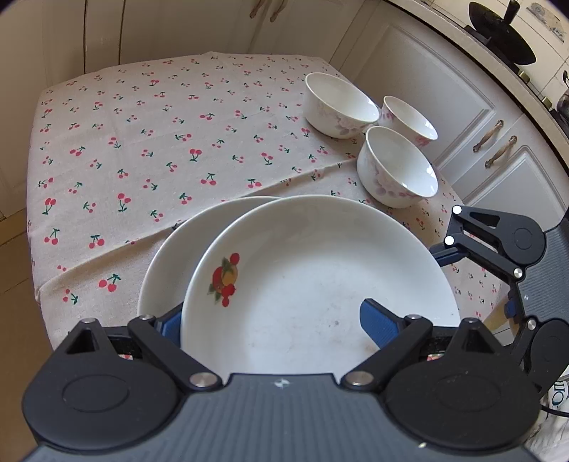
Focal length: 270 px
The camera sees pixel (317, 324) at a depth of 16 cm.
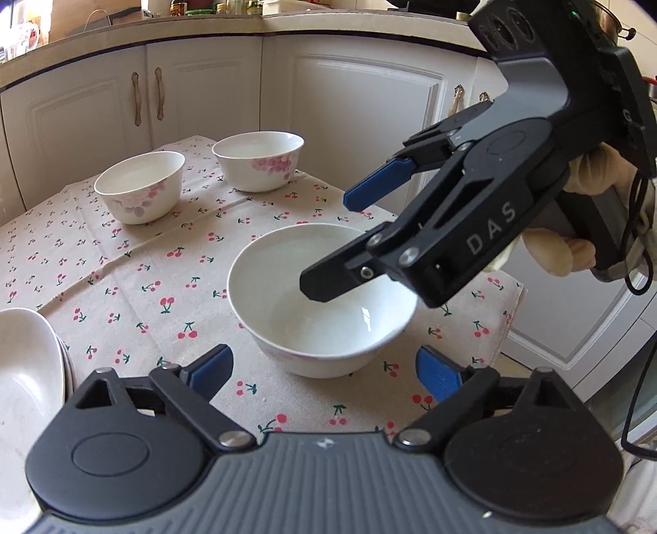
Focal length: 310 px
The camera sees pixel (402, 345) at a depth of 20 cm.
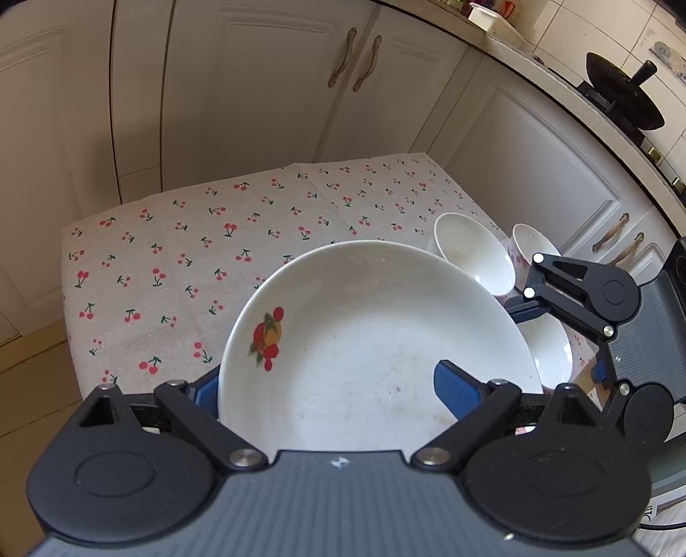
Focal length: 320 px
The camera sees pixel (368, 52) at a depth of 53 cm.
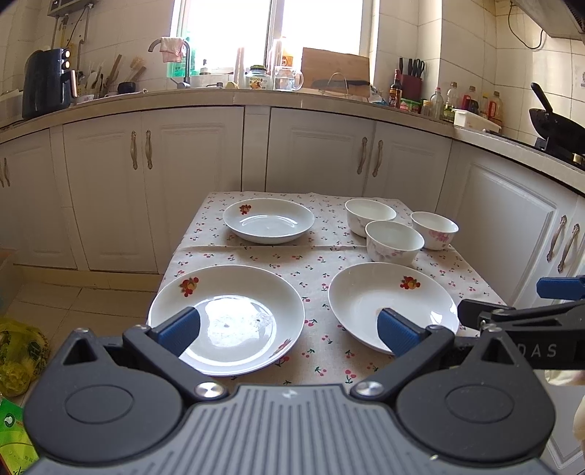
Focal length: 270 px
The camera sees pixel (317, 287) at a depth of 40 cm.
